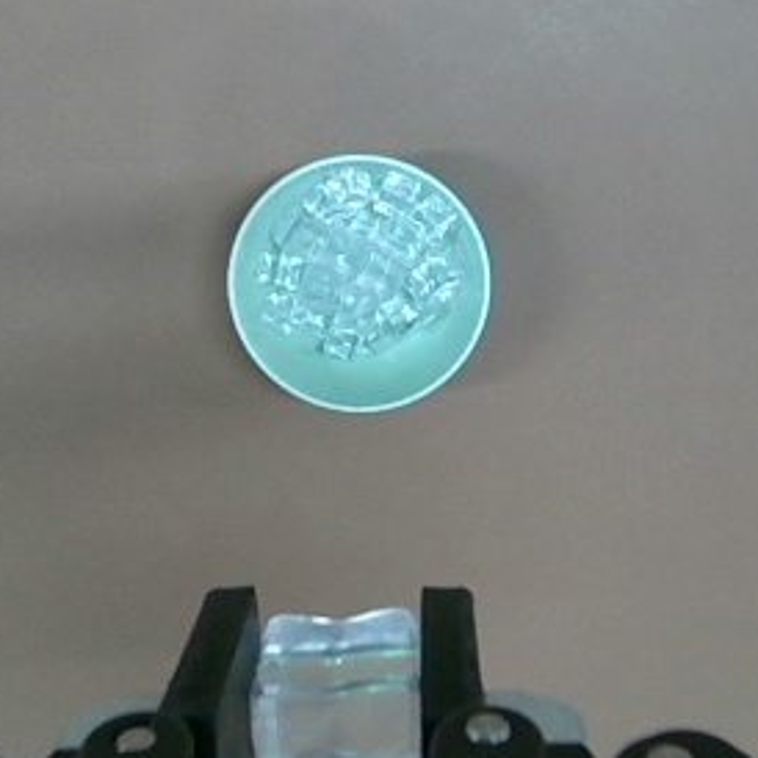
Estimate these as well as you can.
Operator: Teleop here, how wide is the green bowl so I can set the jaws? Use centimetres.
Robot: 13.4cm
